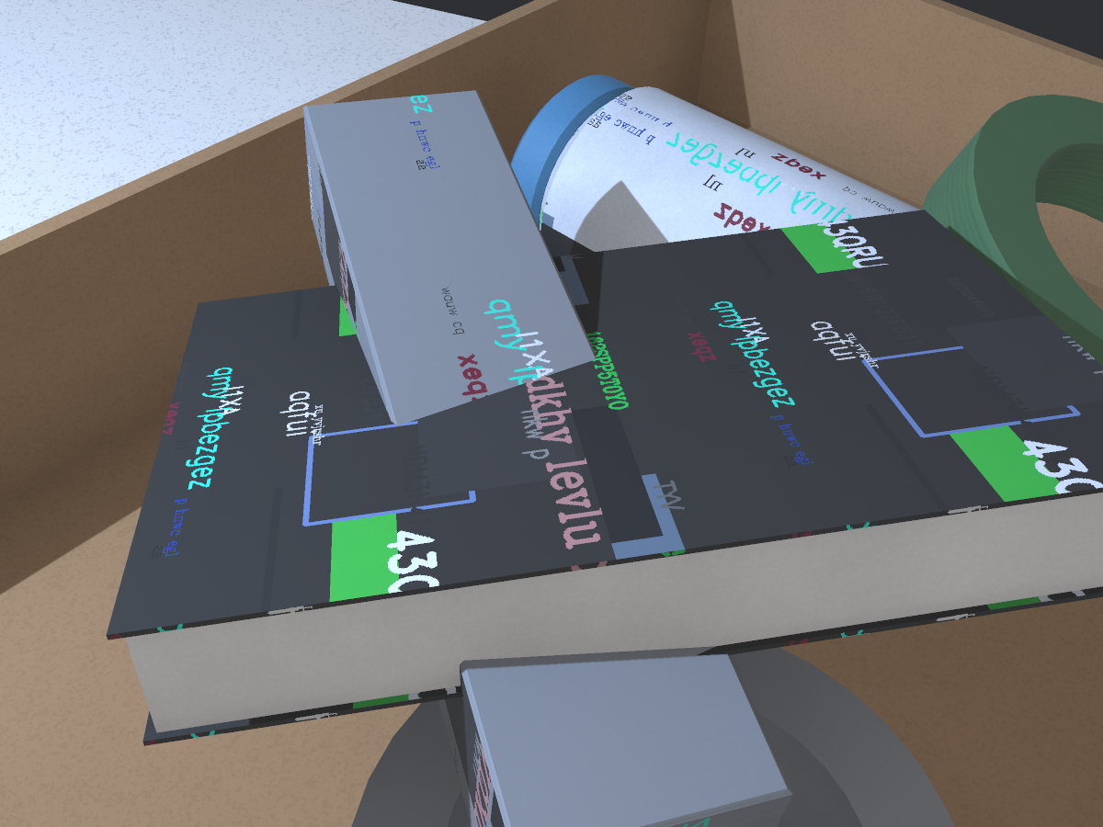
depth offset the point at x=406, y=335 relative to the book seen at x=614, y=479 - 0.038 m
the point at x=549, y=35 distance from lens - 0.404 m
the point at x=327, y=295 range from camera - 0.285 m
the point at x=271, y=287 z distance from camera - 0.364 m
